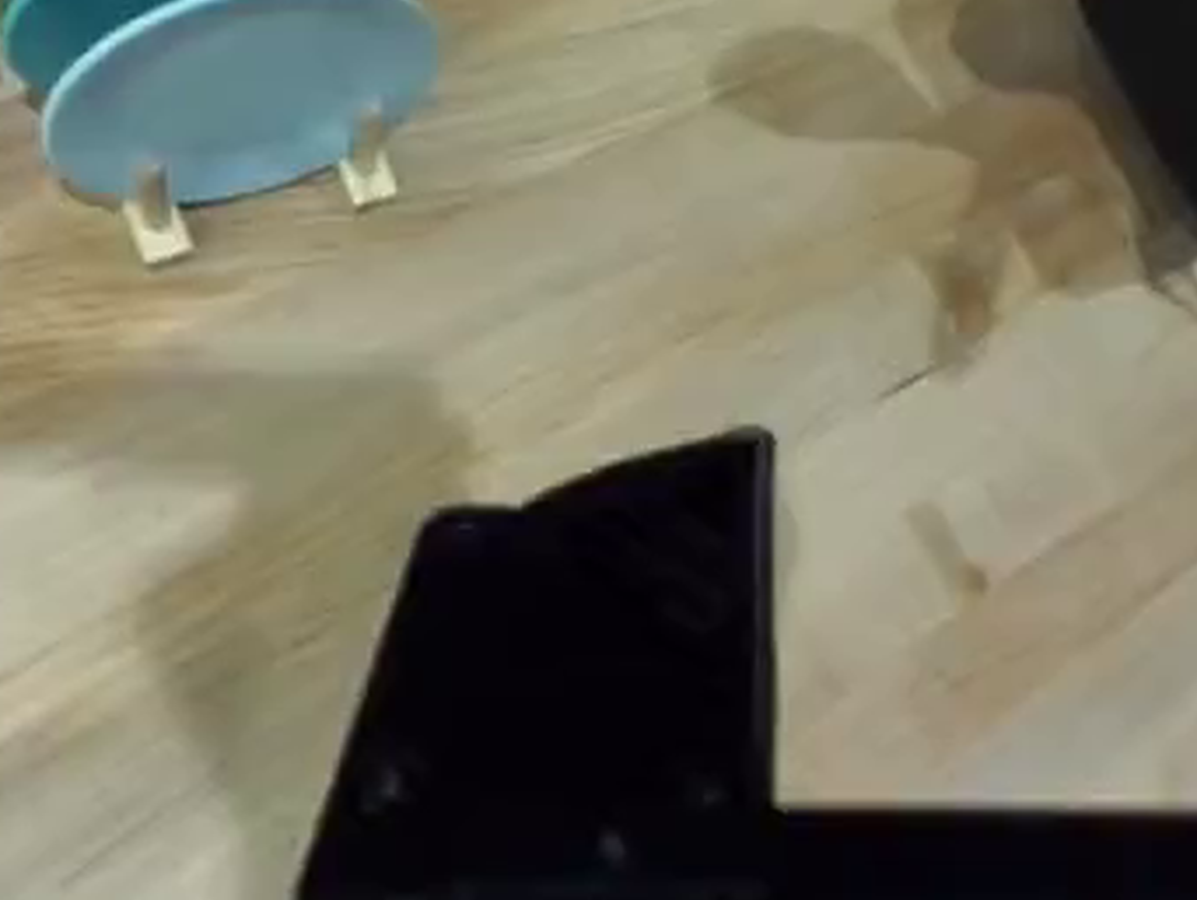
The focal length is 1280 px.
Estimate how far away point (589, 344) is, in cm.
47.2
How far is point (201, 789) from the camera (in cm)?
40.0
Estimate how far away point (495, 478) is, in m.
0.452
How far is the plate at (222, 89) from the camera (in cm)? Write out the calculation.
Actual size ≈ 11.1 cm
Edges: (43, 138), (436, 40)
Size in pixels = √((436 − 43)² + (138 − 40)²) = 405 px
Distance from the camera = focal length × actual size / size in pixels = 1280 × 11.1 / 405 = 35.1 cm
